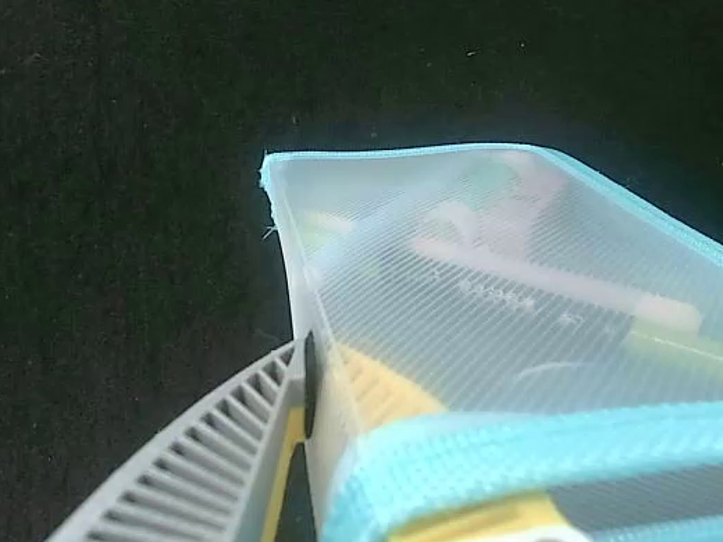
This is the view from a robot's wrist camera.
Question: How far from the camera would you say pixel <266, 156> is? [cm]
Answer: 31.4

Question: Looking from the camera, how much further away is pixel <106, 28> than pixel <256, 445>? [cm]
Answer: 22.5

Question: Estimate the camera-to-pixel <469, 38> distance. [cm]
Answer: 32.1

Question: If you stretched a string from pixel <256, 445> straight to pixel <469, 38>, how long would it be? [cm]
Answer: 27.1

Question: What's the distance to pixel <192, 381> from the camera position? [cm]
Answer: 29.0

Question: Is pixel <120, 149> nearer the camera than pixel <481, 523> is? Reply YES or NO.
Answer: NO.

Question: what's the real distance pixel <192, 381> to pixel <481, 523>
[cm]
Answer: 22.7

